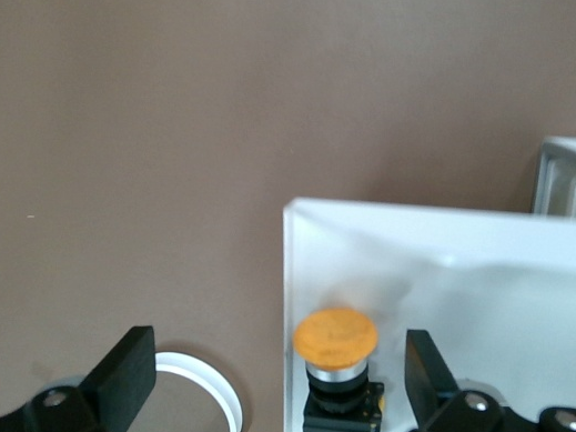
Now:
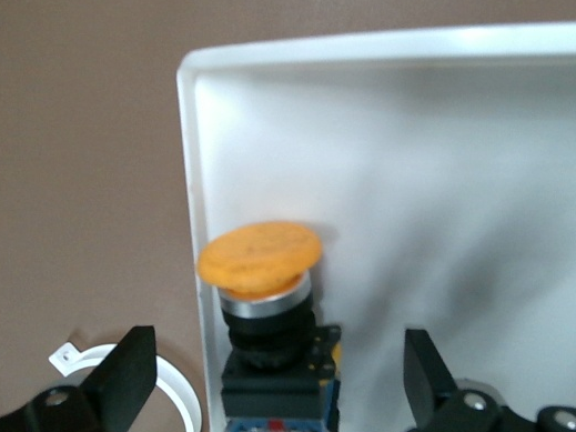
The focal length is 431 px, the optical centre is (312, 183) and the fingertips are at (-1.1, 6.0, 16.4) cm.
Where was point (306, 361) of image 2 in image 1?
[362, 409]
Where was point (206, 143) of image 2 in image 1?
[298, 252]
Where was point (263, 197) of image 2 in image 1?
[335, 285]
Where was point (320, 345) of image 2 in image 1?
[370, 398]
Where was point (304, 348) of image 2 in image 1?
[361, 401]
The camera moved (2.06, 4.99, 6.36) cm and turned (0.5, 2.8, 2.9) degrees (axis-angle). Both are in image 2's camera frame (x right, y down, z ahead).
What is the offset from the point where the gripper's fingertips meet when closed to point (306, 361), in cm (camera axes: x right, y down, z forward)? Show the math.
In image 1: (362, 409)
Lens distortion: small
Without the rotation = (362, 409) rotated by (-0.5, -2.8, -2.9) degrees = (352, 410)
Shift in y = 410 − 361 = 49 px
Pixels from centre = 410 − 183 = 227 px
Depth = (focal length × move down − pixels from centre × move ahead) ÷ shift = (431 × 4.99 − 227 × 6.36) ÷ 49 = (2150.69 − 1443.72) ÷ 49 = 706.97 ÷ 49 = 14.4 cm
Right of the camera = (x − centre x) × depth ÷ focal length = (306 − 312) × 14.4 ÷ 431 = -0.2 cm
Down from the camera = (y − centre y) × depth ÷ focal length = (361 − 183) × 14.4 ÷ 431 = 5.9 cm
Offset = (right, down, depth) − fingertips = (-0.2, 5.9, 14.4) − (-1.1, 6.0, 16.4) = (0.9, -0.1, -2.0) cm
Would closing now pinch that exact spot? yes
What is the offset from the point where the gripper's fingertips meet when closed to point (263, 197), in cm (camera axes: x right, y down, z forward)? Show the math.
In image 1: (335, 285)
Lens distortion: small
Without the rotation = (335, 285) rotated by (-0.5, -2.8, -2.9) degrees = (319, 288)
Shift in y = 288 − 197 = 91 px
Pixels from centre = 288 − 183 = 105 px
Depth = (focal length × move down − pixels from centre × move ahead) ÷ shift = (431 × 4.99 − 105 × 6.36) ÷ 91 = (2150.69 − 667.8) ÷ 91 = 1482.89 ÷ 91 = 16.3 cm
Right of the camera = (x − centre x) × depth ÷ focal length = (263 − 312) × 16.3 ÷ 431 = -1.9 cm
Down from the camera = (y − centre y) × depth ÷ focal length = (197 − 183) × 16.3 ÷ 431 = 0.5 cm
Offset = (right, down, depth) − fingertips = (-1.9, 0.5, 16.3) − (-1.1, 6.0, 16.4) = (-0.8, -5.5, -0.1) cm
Would closing now pinch that exact spot? no
